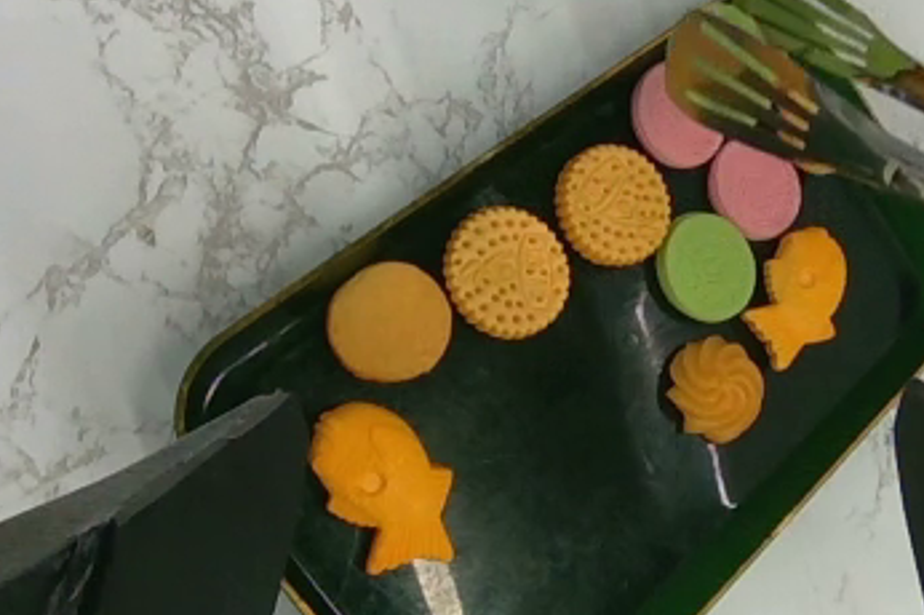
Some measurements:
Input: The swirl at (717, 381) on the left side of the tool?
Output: nope
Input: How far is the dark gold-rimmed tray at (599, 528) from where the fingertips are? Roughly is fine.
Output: 25 centimetres
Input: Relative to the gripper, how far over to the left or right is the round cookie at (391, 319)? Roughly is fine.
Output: left 7 centimetres
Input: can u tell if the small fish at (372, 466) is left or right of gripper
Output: left
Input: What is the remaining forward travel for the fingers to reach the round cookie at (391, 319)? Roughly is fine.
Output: 14 centimetres
